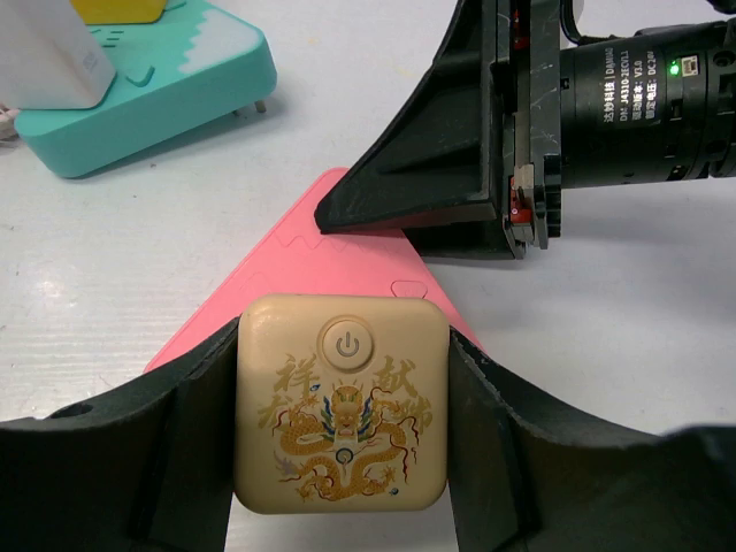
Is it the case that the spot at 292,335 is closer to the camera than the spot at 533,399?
No

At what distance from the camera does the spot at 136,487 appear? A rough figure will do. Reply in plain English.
Looks like 3 in.

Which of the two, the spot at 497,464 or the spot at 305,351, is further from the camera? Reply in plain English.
My answer is the spot at 305,351.

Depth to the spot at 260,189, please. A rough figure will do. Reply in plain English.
10 in.

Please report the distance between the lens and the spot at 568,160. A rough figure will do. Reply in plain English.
7 in from the camera.

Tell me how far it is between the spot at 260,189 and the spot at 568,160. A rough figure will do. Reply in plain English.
My estimate is 6 in.

